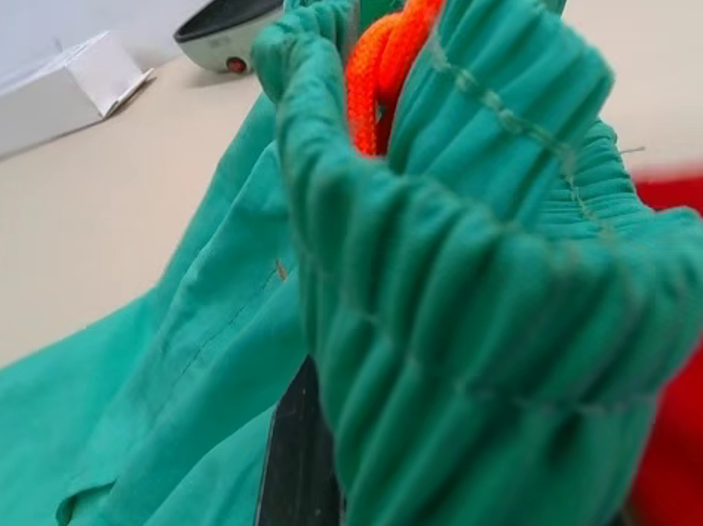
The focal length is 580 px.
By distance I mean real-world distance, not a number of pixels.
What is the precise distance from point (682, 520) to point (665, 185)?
0.375 feet

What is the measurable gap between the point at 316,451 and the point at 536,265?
0.033m

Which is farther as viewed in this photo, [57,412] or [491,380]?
[57,412]

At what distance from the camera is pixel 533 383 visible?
0.176ft

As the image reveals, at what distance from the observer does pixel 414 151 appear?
0.064m

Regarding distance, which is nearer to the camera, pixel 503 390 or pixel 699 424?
pixel 503 390

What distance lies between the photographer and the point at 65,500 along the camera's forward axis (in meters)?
0.190

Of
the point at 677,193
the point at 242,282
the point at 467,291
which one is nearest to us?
the point at 467,291

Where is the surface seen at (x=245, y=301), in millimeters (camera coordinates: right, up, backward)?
(-22, -8, -120)

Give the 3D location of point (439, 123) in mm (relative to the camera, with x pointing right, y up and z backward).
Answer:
(9, 15, -62)

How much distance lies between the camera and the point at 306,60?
0.062 m

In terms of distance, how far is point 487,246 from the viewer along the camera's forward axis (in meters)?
0.051

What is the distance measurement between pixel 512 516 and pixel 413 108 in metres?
0.044

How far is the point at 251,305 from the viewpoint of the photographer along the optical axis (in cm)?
11.9

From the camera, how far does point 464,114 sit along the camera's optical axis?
6.0 centimetres

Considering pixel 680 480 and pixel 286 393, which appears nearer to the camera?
pixel 286 393

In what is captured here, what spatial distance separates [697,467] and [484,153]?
10.7 centimetres

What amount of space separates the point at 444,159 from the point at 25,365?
25.3 centimetres

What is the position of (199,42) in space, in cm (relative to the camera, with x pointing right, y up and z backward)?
(-12.5, 18.3, -48.1)

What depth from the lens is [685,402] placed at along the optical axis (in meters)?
0.132

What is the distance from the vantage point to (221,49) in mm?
487

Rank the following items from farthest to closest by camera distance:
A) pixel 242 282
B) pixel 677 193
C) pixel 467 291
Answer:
pixel 677 193 > pixel 242 282 > pixel 467 291

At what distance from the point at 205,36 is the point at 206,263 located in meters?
0.404
